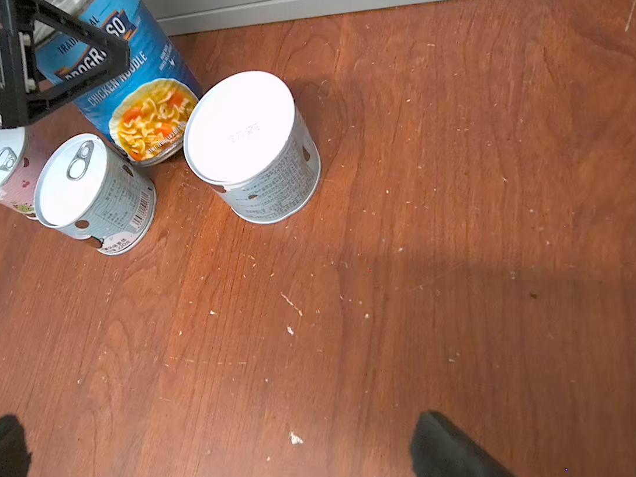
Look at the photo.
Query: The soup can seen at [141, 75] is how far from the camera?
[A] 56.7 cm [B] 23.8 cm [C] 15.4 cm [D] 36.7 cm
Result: B
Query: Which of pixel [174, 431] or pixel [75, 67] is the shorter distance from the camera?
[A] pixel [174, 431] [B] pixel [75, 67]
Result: B
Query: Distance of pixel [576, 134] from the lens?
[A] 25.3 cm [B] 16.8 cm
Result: A
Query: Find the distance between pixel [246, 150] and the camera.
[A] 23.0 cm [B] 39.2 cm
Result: A
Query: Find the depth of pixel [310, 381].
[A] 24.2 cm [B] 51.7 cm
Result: A
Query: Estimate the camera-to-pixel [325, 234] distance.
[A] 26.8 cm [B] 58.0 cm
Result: A
